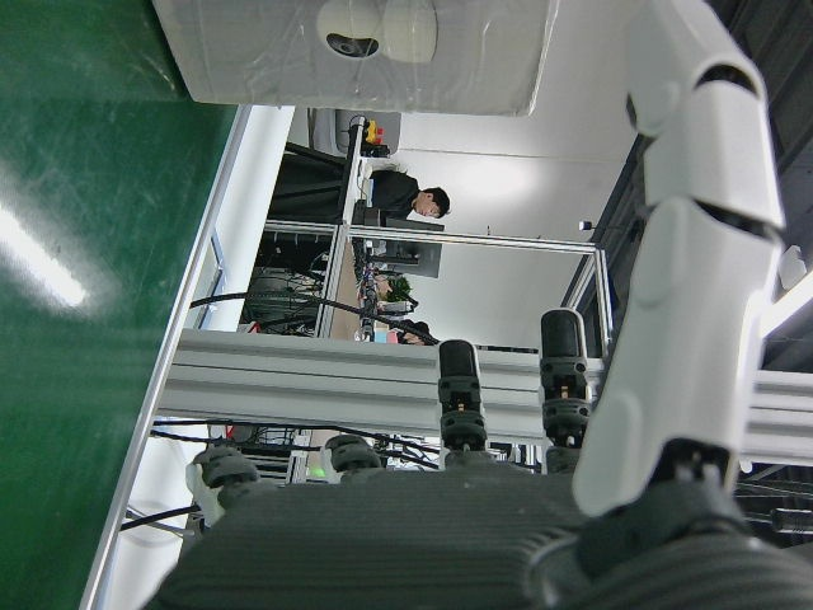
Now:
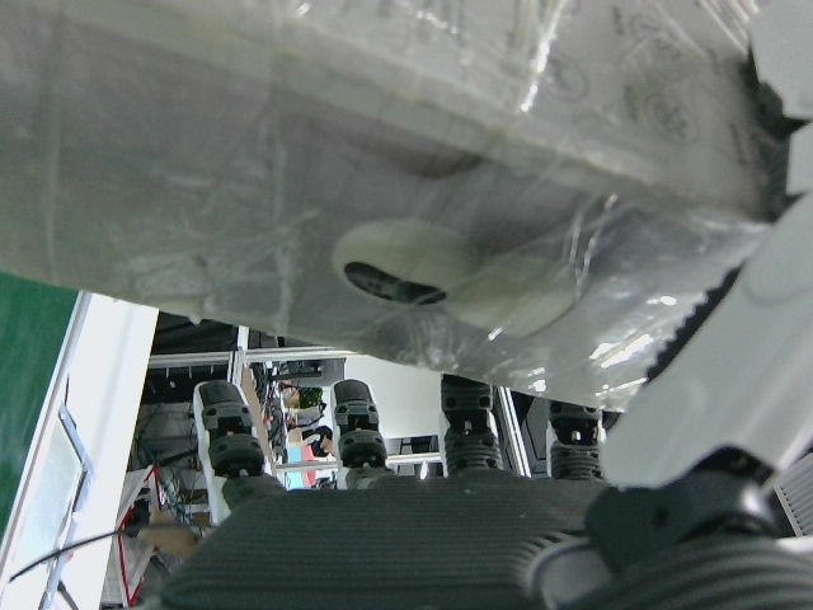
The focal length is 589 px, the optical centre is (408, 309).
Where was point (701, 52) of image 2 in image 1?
out of view
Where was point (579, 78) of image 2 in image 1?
out of view
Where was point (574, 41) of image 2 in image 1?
out of view
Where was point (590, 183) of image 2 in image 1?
out of view
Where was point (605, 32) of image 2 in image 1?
out of view
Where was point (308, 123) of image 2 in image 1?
out of view
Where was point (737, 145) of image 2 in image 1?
out of view
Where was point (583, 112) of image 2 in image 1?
out of view
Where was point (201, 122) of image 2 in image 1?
out of view
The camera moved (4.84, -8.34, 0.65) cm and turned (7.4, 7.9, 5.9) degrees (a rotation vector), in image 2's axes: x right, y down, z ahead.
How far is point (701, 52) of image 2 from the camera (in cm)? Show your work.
In image 1: out of view, so can't triangulate
Depth by eye ≈ 15.3 cm
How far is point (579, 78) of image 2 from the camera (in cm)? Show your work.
In image 1: out of view, so can't triangulate
Depth by eye ≈ 13.7 cm
